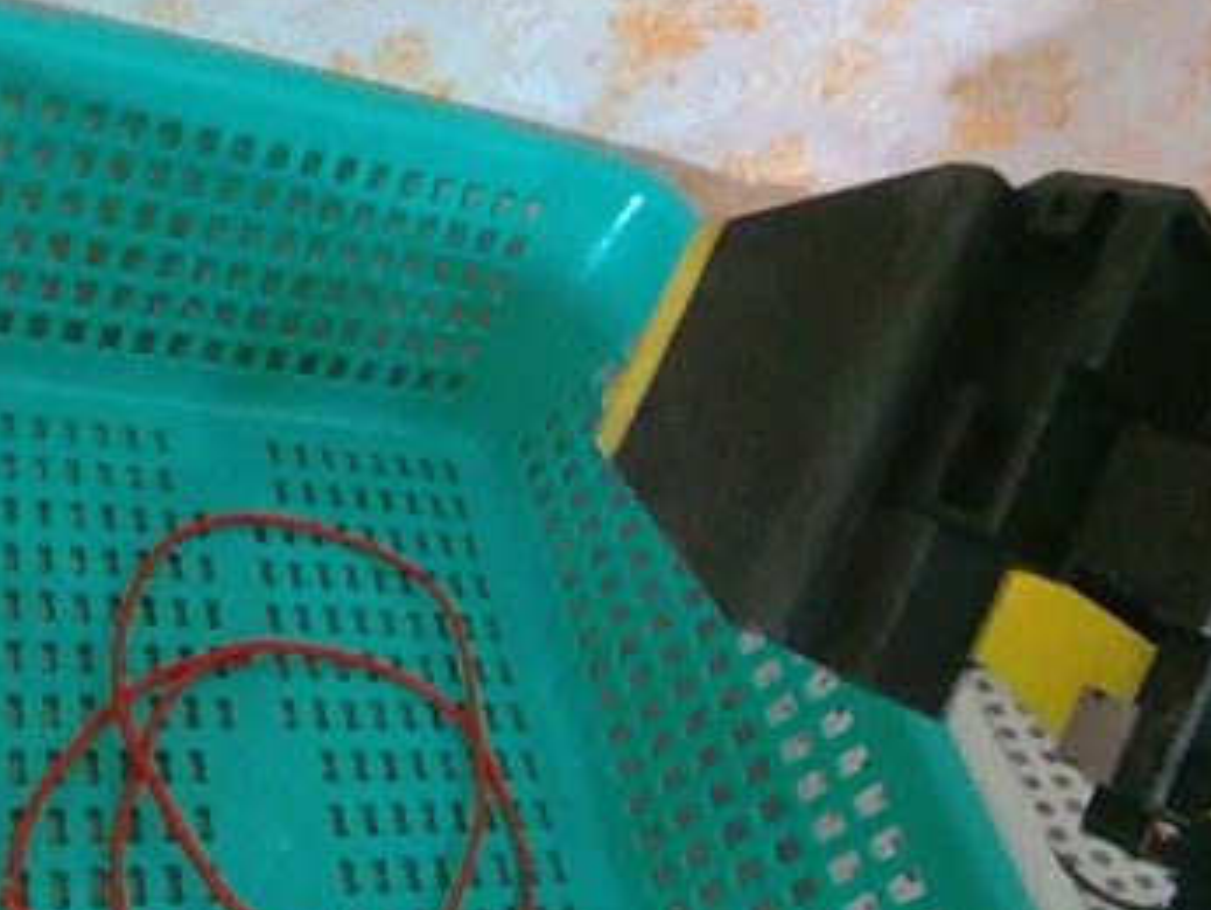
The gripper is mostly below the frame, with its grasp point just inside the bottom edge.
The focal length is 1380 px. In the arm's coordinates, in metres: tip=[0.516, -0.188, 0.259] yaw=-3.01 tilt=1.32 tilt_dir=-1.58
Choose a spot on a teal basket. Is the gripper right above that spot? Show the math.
Teal basket: at (113, 285)
Spot straight below the gripper: below the picture
Gap right in the picture: about -0.023 m
Gap up in the picture: about 0.267 m
Picture right, in the arm's axes = (cos(yaw), sin(yaw)) = (cos(-3.01), sin(-3.01)) = (-0.991, -0.131)
Picture up, in the arm's axes = (-sin(yaw), cos(yaw)) = (0.131, -0.991)
Move = gap right * picture right + gap up * picture up = -0.023 * (-0.991, -0.131) + 0.267 * (0.131, -0.991) = (0.058, -0.262) m
Target = tip + move = (0.516, -0.188) + (0.058, -0.262) = (0.574, -0.450) m
Length of the move = sqrt(0.058^2 + (-0.262)^2) = 0.268 m
Lined up (within 0.02 m)? 0.268 >= 0.02, so no
